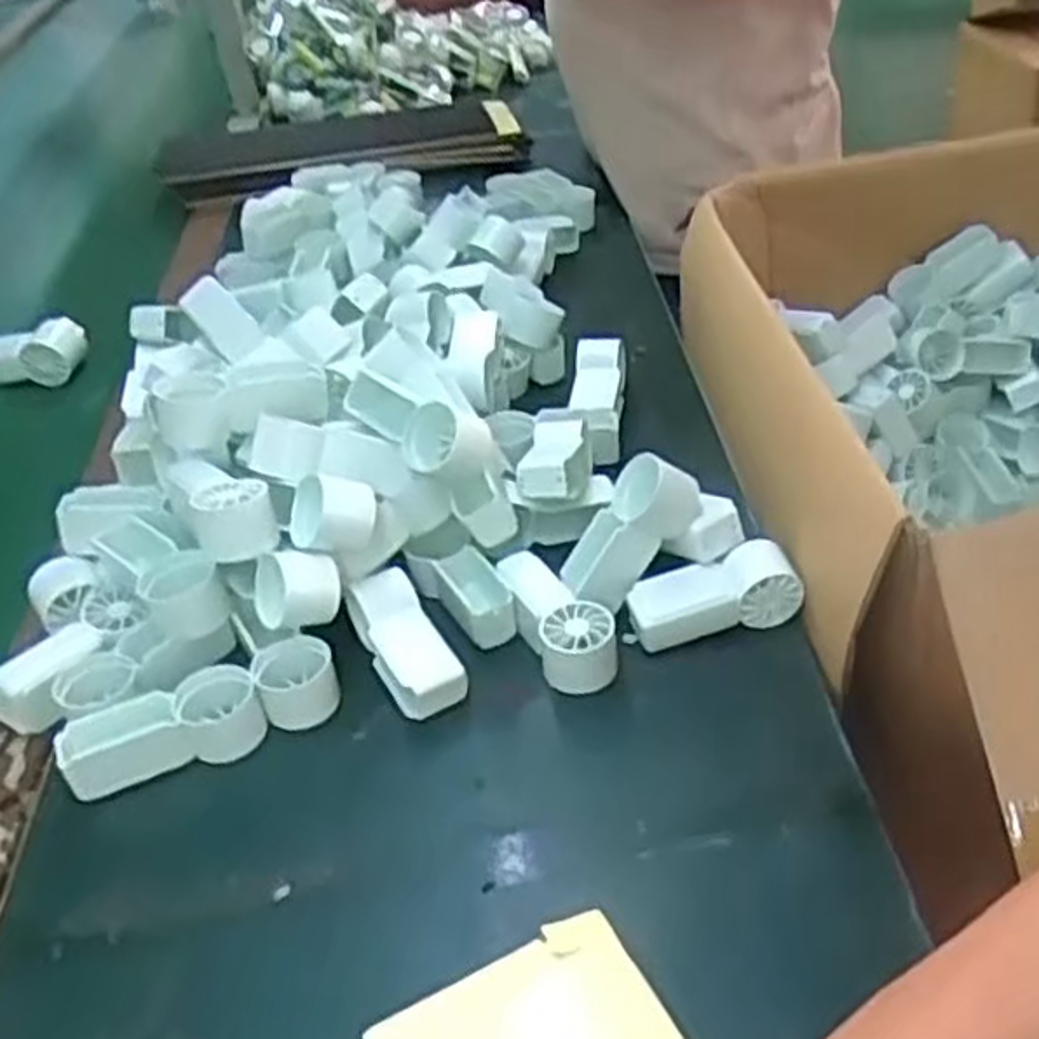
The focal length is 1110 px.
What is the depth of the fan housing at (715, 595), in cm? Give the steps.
Edge pixels: (635, 632), (795, 572)
Real span: about 9.4 cm
Span in the image = sqrt((795 - 635)^2 + (632 - 572)^2) = 171 px
Depth = focal length * real span / span in the image = 1110 * 9.4 / 171 = 61.0 cm
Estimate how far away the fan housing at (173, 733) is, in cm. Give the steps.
Edge pixels: (62, 777), (260, 699)
Real span: about 10.6 cm
Span in the image = sqrt((260 - 62)^2 + (777 - 699)^2) = 213 px
Depth = focal length * real span / span in the image = 1110 * 10.6 / 213 = 55.2 cm
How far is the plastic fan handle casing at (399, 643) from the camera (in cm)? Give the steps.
Edge pixels: (364, 578), (445, 710)
Real span: about 8.3 cm
Span in the image = sqrt((445 - 364)^2 + (710 - 578)^2) = 155 px
Depth = focal length * real span / span in the image = 1110 * 8.3 / 155 = 59.4 cm
